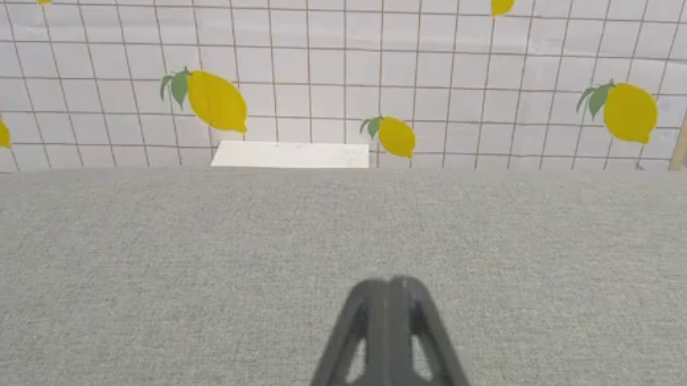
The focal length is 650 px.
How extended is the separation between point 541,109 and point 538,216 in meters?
0.550

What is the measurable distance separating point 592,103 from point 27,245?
2.391ft

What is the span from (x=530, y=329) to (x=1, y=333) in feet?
0.759

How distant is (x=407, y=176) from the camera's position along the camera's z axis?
40.5cm

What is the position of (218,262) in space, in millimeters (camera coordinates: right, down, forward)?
(-63, 35, 327)

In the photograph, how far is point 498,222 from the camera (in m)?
0.355

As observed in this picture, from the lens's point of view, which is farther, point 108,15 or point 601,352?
point 108,15

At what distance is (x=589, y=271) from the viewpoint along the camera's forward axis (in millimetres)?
312

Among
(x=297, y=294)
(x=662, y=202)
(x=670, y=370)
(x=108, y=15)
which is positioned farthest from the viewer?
(x=108, y=15)

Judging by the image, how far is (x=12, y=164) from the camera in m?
0.938

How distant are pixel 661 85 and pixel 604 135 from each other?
0.093 meters

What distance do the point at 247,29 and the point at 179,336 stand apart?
62.2cm

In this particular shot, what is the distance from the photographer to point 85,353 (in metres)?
0.272

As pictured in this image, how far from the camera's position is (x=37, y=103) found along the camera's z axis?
2.941 ft

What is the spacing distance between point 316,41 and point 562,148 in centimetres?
36.1

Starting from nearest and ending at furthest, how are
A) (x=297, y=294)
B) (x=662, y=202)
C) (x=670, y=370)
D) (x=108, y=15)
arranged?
(x=670, y=370) → (x=297, y=294) → (x=662, y=202) → (x=108, y=15)

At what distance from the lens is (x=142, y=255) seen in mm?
334

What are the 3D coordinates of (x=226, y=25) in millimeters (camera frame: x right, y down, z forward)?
(-145, -206, 836)

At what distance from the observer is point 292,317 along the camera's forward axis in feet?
0.942

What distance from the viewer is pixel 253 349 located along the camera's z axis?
269 millimetres

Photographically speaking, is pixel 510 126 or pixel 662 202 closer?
pixel 662 202

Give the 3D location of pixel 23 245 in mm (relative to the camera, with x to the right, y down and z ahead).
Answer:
(-171, 28, 350)

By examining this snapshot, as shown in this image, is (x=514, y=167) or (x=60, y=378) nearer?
(x=60, y=378)
